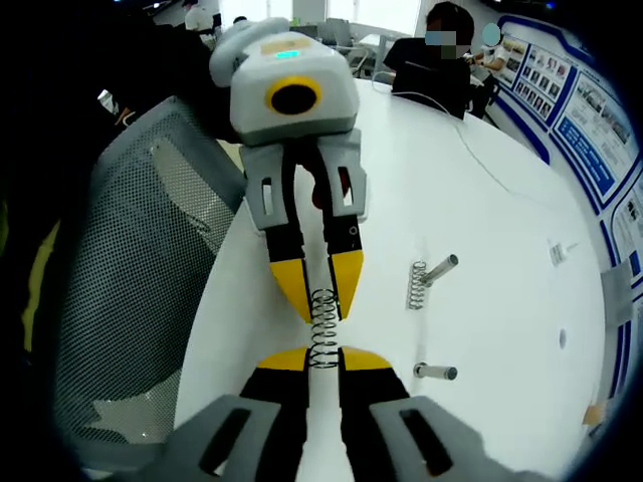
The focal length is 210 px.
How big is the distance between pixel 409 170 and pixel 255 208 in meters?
0.27

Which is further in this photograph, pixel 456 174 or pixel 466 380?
pixel 456 174

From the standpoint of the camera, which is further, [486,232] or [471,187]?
[471,187]

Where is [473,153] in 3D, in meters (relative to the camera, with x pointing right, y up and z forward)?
(0.333, 0.213, 0.355)

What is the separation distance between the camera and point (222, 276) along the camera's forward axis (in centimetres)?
21.2

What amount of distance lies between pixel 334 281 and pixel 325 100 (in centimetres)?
10.7

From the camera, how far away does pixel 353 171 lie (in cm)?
13.1

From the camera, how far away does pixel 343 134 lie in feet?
0.43

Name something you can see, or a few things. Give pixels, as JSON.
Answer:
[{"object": "mesh chair", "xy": [131, 251]}]

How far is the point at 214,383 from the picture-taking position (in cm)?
15.9

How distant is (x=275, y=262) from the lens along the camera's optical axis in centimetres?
13.3

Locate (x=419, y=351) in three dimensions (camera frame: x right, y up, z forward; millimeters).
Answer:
(96, -106, 183)

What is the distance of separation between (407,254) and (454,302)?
8.2 cm

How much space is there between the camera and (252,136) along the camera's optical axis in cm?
11.4

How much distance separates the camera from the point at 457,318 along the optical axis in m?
0.20

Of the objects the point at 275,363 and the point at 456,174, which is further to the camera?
the point at 456,174

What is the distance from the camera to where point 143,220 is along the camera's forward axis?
0.512 ft

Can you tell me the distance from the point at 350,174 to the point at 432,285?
163mm
